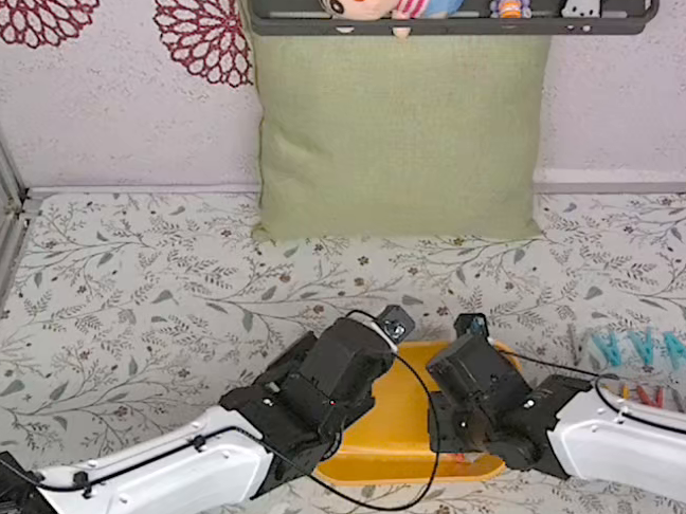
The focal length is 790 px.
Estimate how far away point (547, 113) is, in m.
1.200
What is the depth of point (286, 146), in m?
1.076
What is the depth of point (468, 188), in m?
1.078
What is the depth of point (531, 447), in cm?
66.1
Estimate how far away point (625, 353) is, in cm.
104.7
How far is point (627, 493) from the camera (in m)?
0.929
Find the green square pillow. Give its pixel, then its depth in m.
(368, 135), 1.031 m
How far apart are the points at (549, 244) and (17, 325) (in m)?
0.774
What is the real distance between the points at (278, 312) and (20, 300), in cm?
36.6
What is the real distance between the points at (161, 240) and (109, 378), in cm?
23.8
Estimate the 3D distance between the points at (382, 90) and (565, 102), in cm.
34.8
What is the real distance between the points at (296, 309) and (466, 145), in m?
0.324
